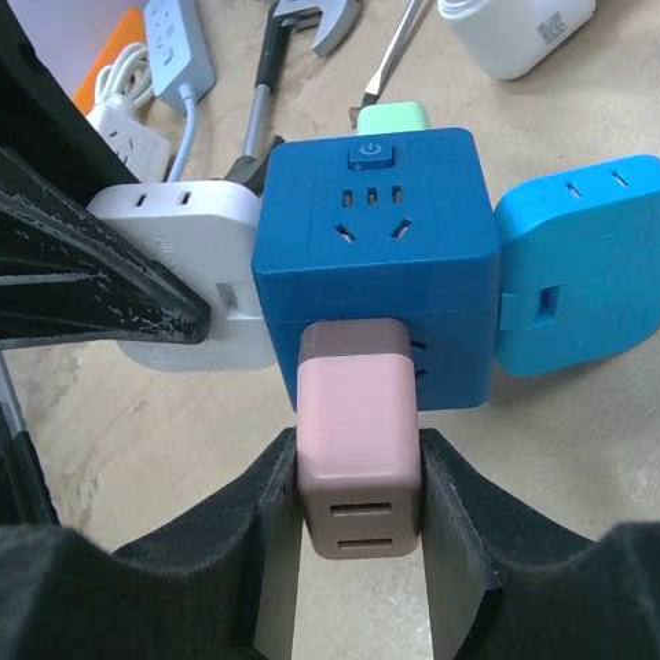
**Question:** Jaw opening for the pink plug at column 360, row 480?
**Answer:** 2.4 cm

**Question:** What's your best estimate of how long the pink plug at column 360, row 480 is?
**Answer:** 5.4 cm

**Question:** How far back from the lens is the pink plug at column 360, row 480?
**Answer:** 11.7 cm

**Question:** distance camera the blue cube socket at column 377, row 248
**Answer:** 14.0 cm

